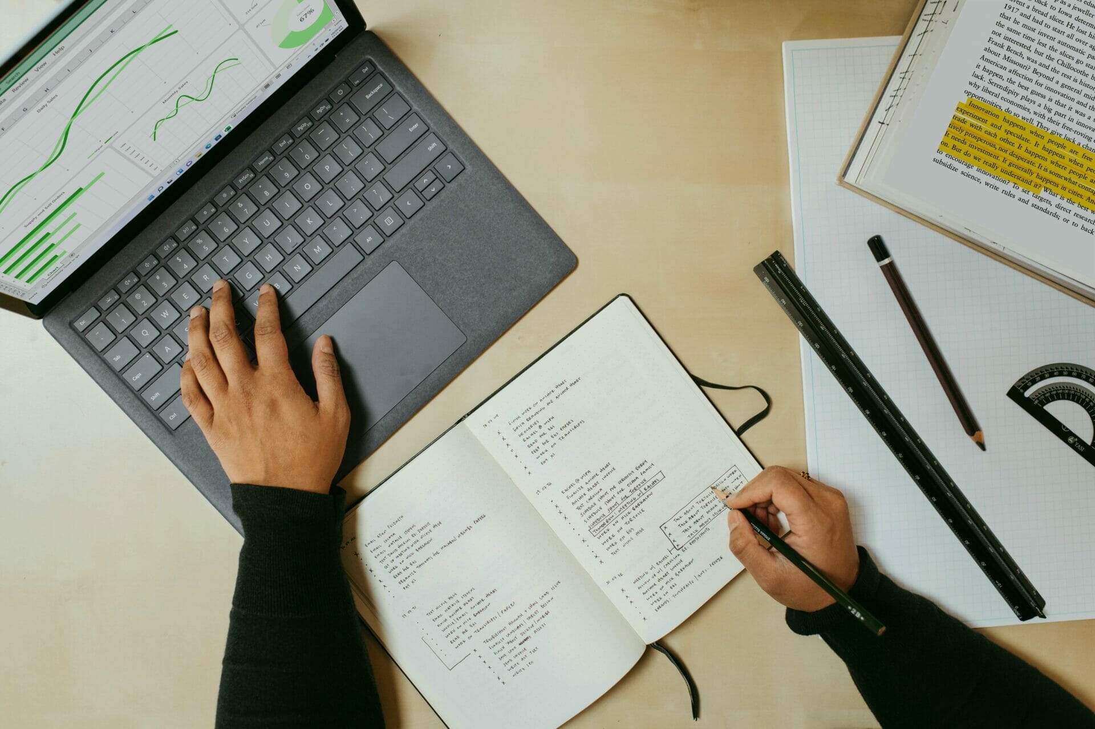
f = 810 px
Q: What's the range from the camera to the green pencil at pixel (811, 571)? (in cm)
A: 55
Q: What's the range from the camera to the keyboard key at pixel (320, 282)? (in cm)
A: 57
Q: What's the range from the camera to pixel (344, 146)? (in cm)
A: 56
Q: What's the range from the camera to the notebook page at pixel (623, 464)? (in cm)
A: 59
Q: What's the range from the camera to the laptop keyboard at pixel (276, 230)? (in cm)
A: 56
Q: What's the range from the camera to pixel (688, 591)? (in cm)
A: 59
